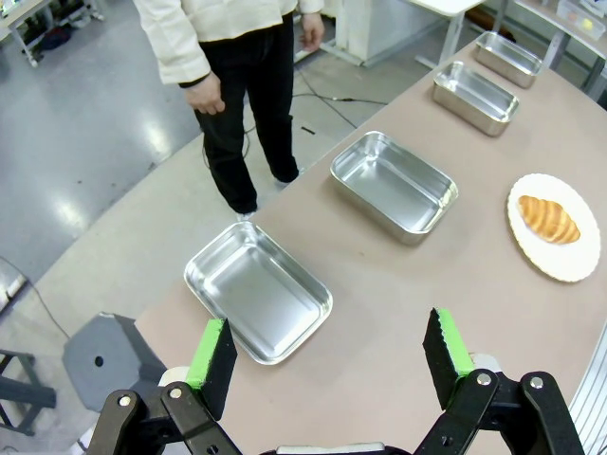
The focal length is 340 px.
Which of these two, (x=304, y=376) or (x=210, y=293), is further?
(x=210, y=293)

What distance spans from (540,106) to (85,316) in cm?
189.1

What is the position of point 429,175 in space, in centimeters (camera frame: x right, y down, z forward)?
(20.4, -9.2, 53.0)

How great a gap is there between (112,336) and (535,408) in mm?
1065

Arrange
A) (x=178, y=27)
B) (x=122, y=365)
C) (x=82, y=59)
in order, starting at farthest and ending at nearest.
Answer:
(x=82, y=59), (x=122, y=365), (x=178, y=27)

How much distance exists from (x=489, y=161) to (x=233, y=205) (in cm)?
108.3

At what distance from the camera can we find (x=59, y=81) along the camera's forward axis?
7.453ft

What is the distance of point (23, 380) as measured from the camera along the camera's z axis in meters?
1.045

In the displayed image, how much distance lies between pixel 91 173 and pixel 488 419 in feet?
7.052

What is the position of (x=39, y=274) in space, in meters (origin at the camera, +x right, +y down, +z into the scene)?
(-1.413, 0.224, 1.449)

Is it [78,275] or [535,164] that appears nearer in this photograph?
[535,164]

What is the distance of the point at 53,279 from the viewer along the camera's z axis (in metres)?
1.443

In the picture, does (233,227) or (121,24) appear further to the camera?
(121,24)

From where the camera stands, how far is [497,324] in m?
0.447

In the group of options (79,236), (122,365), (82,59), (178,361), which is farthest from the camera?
(82,59)

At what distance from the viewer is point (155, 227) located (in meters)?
1.568

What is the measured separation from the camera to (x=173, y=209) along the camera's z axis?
1.608 meters

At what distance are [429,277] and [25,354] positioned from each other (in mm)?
1843

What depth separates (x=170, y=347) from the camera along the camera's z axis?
1.474 ft

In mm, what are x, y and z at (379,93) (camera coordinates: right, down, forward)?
(460, -838, 1924)

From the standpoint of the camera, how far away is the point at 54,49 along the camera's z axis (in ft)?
8.648

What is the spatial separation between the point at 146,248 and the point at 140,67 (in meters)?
1.580

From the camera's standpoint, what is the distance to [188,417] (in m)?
0.081
